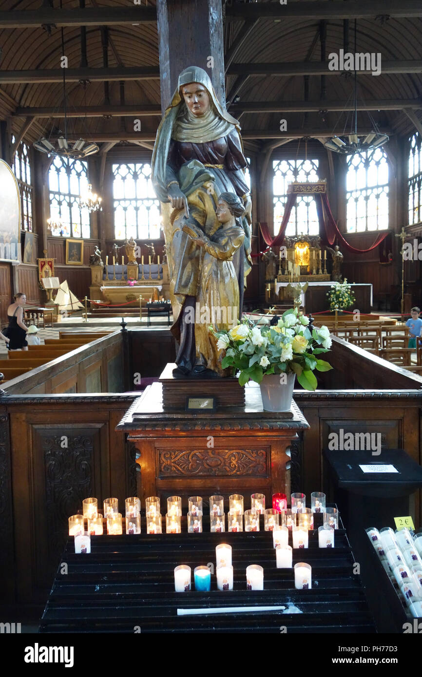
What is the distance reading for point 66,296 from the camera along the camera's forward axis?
18.0 m

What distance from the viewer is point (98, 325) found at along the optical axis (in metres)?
14.3

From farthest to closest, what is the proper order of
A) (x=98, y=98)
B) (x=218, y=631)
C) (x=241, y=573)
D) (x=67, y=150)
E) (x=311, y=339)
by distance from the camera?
(x=98, y=98)
(x=67, y=150)
(x=311, y=339)
(x=241, y=573)
(x=218, y=631)

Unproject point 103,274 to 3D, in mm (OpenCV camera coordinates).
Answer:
(-3849, -2295, 18828)

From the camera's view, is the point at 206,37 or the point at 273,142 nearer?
the point at 206,37

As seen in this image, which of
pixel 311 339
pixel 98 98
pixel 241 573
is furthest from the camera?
pixel 98 98

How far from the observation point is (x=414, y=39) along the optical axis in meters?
14.3

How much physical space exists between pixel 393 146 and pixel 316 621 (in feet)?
65.1

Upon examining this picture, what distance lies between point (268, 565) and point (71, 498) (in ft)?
5.61

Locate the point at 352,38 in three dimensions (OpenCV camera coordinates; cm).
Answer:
(418, -889, 1559)

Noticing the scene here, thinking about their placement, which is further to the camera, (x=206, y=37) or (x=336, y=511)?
(x=206, y=37)

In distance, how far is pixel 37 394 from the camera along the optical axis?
3527 millimetres

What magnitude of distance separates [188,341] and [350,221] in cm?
1933

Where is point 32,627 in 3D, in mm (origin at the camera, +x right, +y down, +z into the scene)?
(-1108, 1797, 3271)

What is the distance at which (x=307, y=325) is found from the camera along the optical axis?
2951mm

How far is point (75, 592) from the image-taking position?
2.02m

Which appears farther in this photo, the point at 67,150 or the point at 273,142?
the point at 273,142

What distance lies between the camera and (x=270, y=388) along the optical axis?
2.69 meters

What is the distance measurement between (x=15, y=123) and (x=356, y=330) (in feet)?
40.7

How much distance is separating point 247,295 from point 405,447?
17679mm

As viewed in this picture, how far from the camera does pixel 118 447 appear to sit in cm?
343

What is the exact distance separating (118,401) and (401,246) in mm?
17139

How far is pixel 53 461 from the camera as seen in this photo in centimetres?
342
